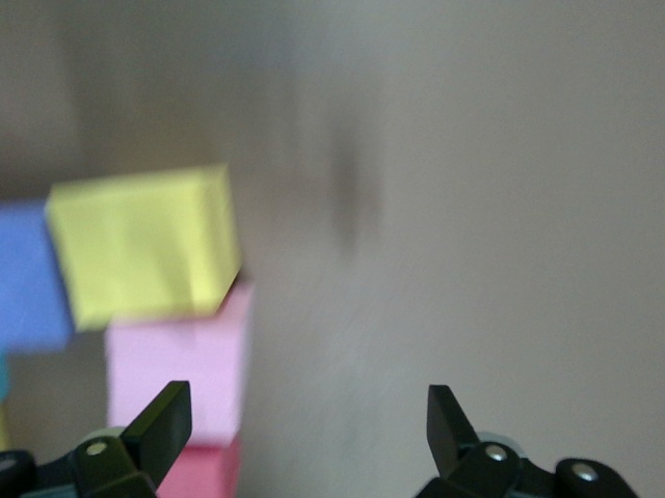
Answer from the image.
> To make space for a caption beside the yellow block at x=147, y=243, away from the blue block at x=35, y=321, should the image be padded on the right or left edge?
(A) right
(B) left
(A)
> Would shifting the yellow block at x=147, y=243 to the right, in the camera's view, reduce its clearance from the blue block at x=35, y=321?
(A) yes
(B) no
(B)
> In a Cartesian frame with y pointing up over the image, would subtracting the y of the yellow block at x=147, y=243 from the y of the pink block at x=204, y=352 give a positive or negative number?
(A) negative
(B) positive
(A)
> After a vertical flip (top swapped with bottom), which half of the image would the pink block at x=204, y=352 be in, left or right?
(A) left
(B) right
(A)
